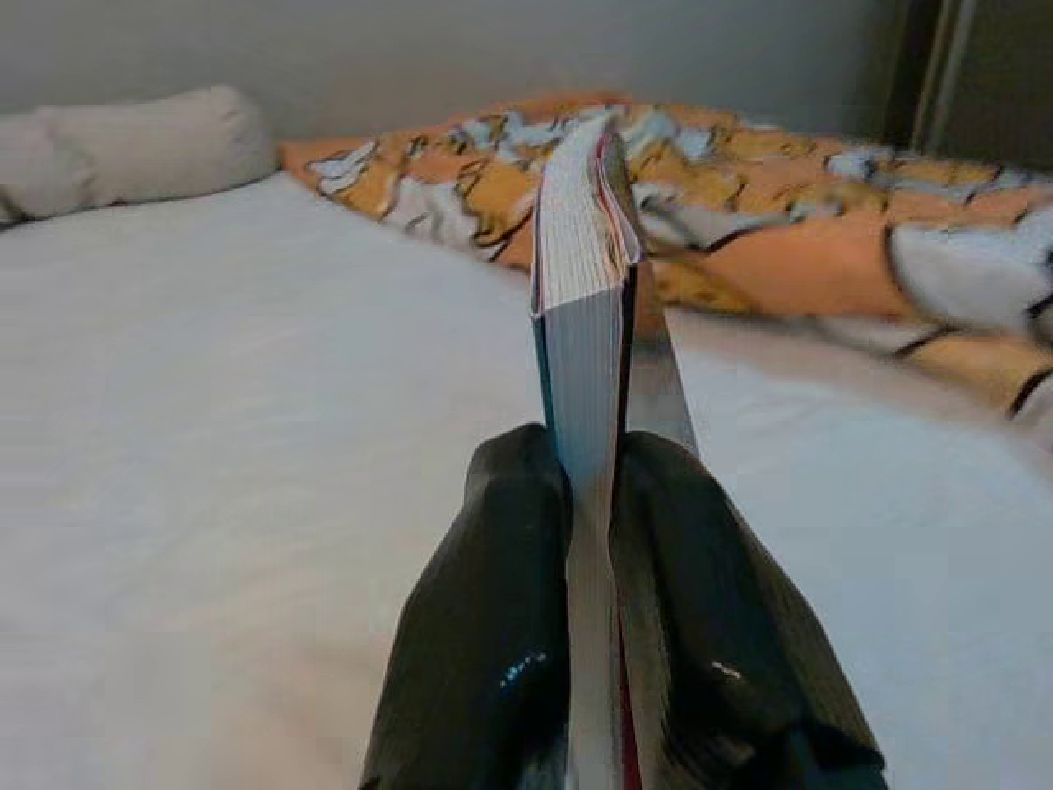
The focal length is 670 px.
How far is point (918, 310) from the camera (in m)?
0.384
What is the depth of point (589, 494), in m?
0.094
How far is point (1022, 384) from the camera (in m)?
0.353
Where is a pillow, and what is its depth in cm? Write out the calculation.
Position in the image: (203, 140)
Opposite edges: (154, 102), (166, 198)
Size in the image = √((166 − 154)² + (198 − 102)²) = 97 px
True size ≈ 13.4 cm
Depth = focal length × true size / size in the image = 670 × 13.4 / 97 = 92.6 cm
